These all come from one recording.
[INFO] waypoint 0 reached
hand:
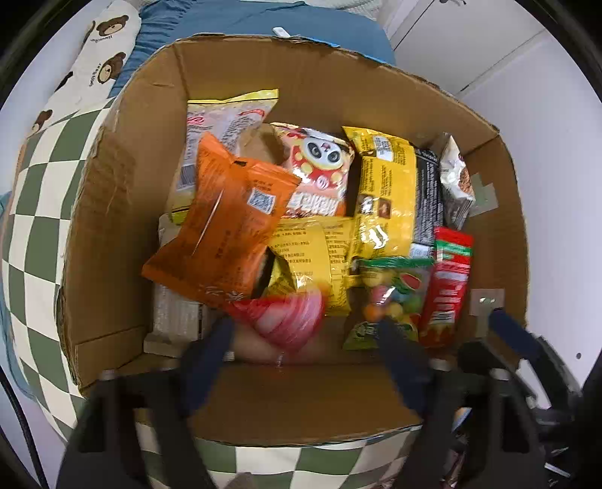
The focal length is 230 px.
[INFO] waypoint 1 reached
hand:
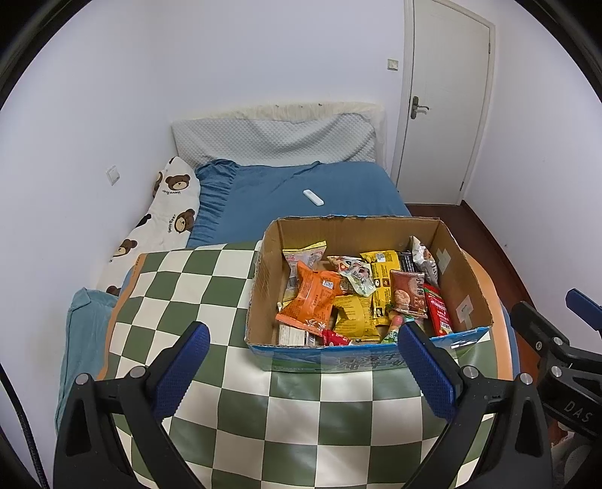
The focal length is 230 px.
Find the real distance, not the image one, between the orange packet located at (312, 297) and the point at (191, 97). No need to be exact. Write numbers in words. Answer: one hundred sixty centimetres
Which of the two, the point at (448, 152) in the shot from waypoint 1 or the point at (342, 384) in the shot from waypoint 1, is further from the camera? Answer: the point at (448, 152) in the shot from waypoint 1
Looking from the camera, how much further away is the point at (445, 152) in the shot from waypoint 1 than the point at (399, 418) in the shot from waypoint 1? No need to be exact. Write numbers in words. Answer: one hundred thirty centimetres
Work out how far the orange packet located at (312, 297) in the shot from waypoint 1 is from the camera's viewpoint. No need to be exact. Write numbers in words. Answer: thirty-four centimetres
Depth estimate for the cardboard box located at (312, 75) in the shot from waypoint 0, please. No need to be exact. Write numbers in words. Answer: fifteen centimetres
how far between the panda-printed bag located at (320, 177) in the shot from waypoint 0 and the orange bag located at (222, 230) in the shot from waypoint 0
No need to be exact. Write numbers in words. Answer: nine centimetres
